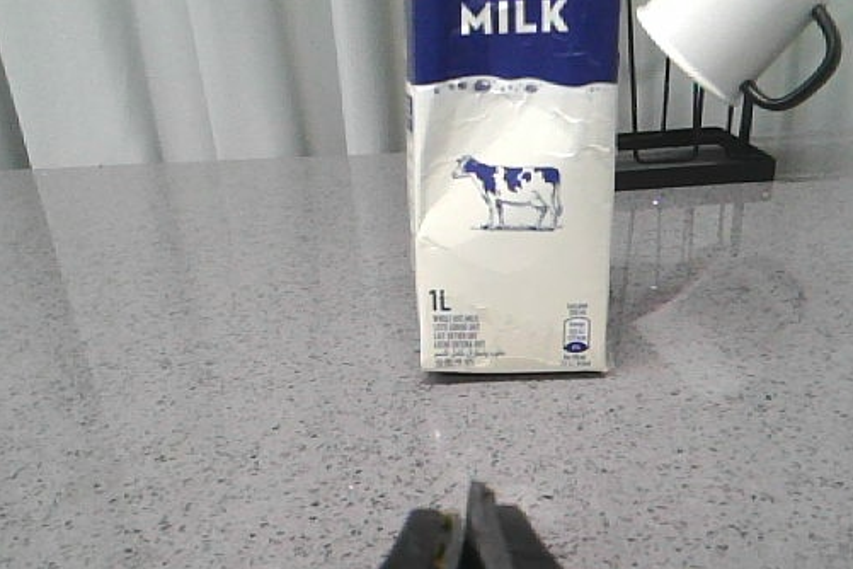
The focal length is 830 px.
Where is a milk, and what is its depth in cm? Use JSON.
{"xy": [513, 79], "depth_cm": 28.2}
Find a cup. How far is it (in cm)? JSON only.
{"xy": [724, 41], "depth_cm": 51.5}
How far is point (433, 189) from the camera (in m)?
0.299
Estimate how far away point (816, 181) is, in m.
0.573
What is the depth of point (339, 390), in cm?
33.3
